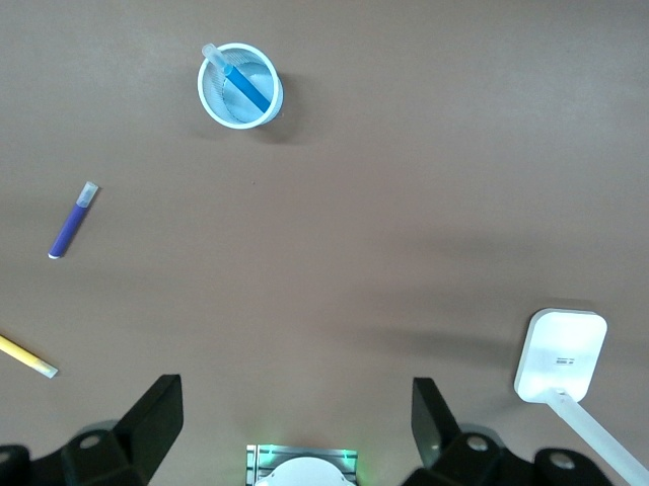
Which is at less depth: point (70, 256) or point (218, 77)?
point (218, 77)

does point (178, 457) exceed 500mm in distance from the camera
yes

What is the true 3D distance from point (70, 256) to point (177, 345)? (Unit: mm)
210mm

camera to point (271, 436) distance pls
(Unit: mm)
677mm

